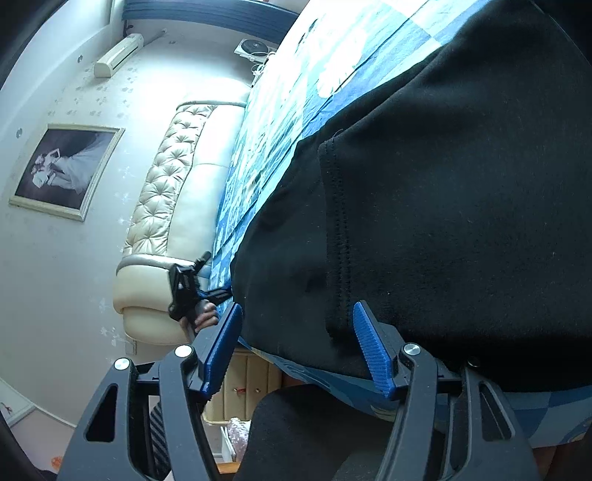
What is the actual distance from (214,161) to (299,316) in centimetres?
133.6

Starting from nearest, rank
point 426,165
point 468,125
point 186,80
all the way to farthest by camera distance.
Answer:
point 468,125, point 426,165, point 186,80

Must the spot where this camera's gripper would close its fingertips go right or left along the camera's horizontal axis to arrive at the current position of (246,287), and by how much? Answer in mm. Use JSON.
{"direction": "left", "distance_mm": 81}

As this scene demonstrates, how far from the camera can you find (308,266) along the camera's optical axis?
0.639 ft

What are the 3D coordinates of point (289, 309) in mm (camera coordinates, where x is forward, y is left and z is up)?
(212, 9, -58)

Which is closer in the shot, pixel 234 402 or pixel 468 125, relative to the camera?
pixel 468 125

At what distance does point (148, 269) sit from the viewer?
0.983 m

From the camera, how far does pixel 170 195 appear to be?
3.798 ft

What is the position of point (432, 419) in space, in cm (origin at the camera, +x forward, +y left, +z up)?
(3.9, -3.5, -4.5)

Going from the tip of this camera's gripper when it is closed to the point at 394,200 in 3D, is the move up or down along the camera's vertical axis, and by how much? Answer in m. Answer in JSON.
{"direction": "up", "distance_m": 0.063}

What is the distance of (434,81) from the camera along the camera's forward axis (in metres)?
0.081

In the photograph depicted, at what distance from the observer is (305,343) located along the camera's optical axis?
6.90 inches

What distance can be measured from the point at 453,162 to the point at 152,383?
0.497ft

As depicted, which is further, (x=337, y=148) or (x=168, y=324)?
(x=168, y=324)

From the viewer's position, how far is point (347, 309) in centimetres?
13.2

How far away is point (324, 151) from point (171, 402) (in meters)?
0.171

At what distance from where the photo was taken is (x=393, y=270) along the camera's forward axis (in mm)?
111

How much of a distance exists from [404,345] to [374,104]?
0.512 feet

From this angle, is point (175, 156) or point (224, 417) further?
point (175, 156)

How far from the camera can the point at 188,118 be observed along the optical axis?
4.396 ft

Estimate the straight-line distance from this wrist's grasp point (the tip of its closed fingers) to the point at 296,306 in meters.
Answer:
0.075

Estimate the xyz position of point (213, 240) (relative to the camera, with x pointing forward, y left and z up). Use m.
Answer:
(1.162, 0.463, 0.042)

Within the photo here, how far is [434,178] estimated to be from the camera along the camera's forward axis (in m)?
0.092

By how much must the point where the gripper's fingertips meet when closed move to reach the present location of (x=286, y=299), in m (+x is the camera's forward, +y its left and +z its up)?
(0.091, 0.014, -0.014)

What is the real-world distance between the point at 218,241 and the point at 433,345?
1077 mm

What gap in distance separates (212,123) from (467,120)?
1675 millimetres

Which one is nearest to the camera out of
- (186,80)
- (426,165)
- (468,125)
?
(468,125)
